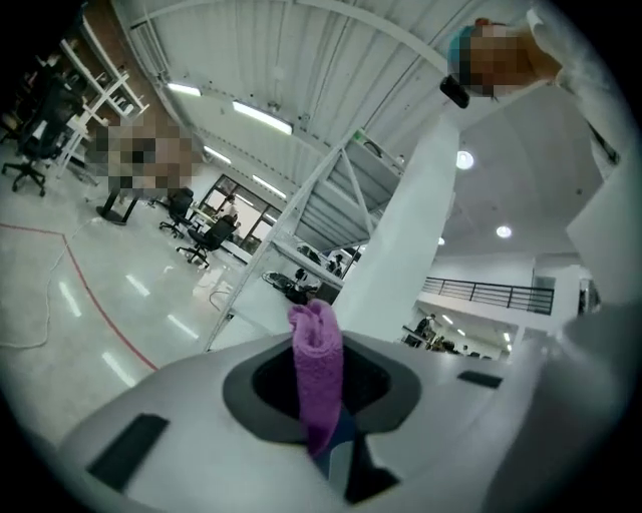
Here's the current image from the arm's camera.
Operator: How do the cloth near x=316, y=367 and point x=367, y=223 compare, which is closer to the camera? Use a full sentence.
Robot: Between point x=367, y=223 and the cloth near x=316, y=367, the nearer to the camera turns out to be the cloth near x=316, y=367.
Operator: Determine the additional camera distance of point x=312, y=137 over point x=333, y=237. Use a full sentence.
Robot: The difference in camera distance, point x=312, y=137 minus point x=333, y=237, is 549 millimeters.
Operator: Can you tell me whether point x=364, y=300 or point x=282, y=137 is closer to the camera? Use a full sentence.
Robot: When point x=364, y=300 and point x=282, y=137 are compared by distance to the camera, the closer is point x=364, y=300.
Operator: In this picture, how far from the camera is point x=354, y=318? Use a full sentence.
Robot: Point x=354, y=318 sits 535 millimeters from the camera.
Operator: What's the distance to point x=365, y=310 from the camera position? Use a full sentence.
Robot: The camera sees point x=365, y=310 at a depth of 541 millimeters.
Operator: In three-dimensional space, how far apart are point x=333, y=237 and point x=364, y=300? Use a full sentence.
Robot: The distance of point x=333, y=237 from point x=364, y=300 is about 1111 millimeters.
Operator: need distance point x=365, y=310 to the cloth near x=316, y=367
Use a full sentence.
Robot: The straight-line distance between point x=365, y=310 and the cloth near x=316, y=367 is 516 millimeters.
